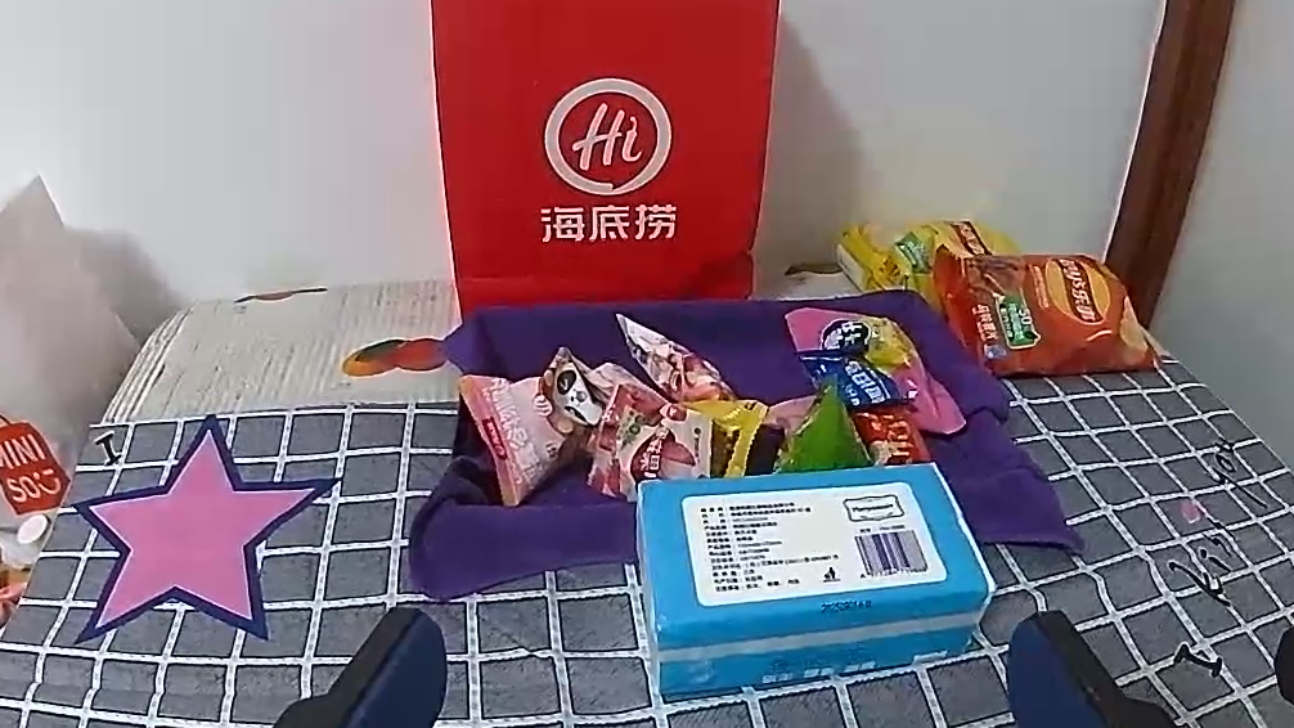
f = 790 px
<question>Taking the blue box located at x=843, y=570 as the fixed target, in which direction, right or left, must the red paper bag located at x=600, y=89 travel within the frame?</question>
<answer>right</answer>
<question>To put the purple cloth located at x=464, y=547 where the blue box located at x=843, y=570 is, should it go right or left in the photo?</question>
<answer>right</answer>
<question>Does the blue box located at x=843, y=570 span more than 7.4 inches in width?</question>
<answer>nope</answer>
